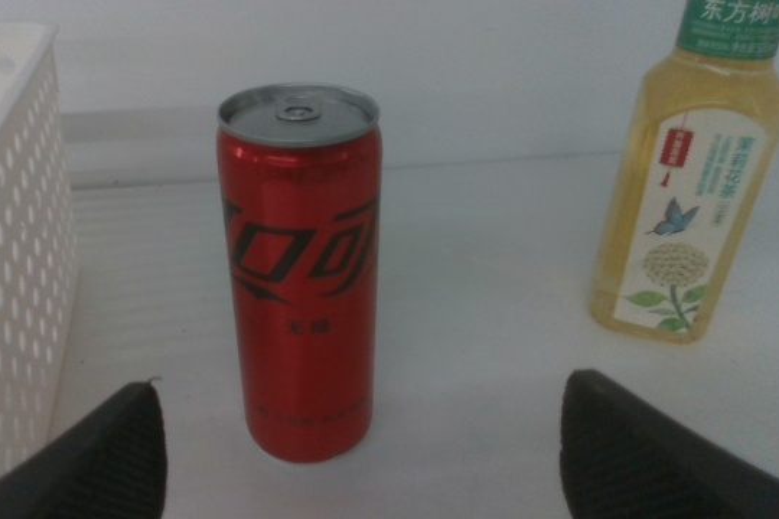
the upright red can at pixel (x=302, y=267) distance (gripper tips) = 0.10 metres
